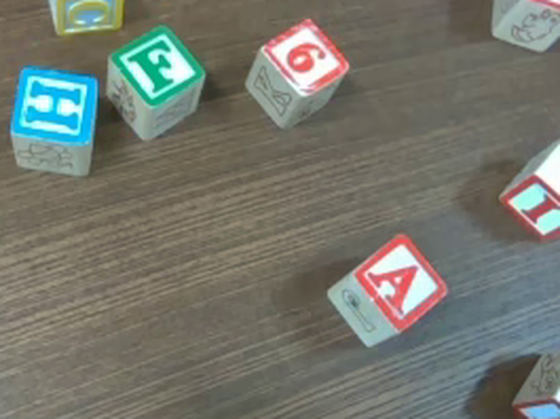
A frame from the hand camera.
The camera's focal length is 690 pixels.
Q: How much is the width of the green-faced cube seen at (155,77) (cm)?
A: Around 3.9 centimeters.
